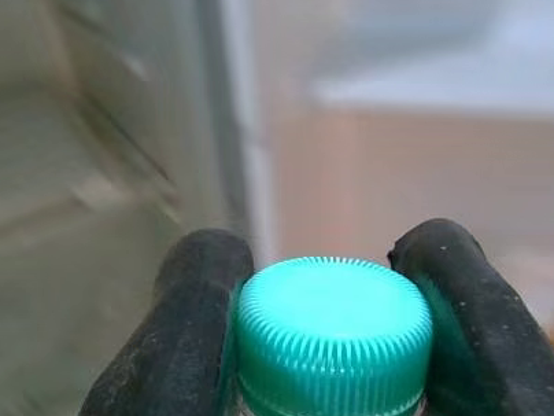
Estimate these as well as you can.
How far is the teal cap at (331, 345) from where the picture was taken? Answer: approx. 2.8 inches
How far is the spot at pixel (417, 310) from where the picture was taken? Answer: approx. 3.0 inches
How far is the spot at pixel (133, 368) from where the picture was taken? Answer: approx. 2.5 inches
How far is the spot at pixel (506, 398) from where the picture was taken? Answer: approx. 2.3 inches
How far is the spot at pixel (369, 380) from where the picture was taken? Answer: approx. 2.7 inches
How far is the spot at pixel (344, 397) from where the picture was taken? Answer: approx. 2.8 inches
